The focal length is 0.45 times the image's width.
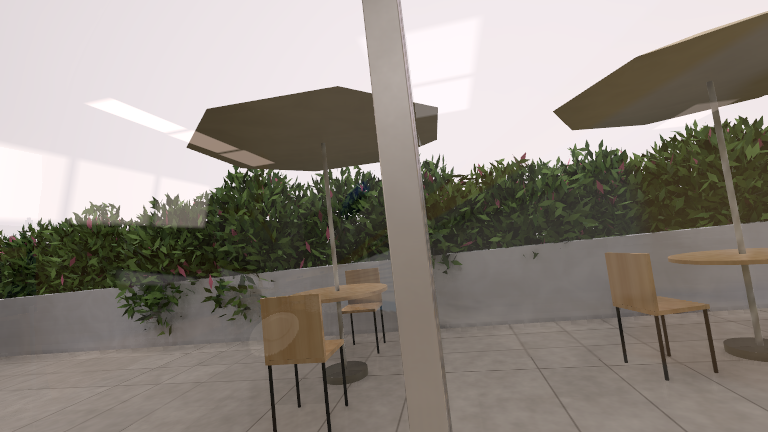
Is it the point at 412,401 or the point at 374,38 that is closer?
the point at 412,401

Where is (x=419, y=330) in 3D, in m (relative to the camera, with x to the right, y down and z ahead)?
(0.046, 0.147, 0.449)

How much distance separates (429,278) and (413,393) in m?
0.148

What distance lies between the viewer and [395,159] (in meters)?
0.468

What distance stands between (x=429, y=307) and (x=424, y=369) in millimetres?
78

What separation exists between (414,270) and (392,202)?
94 millimetres

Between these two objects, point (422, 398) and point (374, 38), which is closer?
point (422, 398)

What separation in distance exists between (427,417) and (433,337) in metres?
0.100

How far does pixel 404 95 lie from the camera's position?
0.471 metres

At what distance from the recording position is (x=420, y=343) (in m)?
0.448

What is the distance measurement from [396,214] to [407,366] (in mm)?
197

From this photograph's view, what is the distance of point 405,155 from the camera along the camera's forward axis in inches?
18.35

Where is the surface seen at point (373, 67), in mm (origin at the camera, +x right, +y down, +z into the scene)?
(-14, -205, 482)

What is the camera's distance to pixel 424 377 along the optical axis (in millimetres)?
445

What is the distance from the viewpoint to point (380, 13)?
48.4 centimetres

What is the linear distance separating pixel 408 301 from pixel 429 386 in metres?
0.109

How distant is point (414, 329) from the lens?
0.450m

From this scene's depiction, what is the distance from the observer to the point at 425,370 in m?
0.445

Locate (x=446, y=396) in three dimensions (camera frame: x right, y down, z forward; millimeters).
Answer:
(86, 247, 479)

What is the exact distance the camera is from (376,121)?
47.6 centimetres
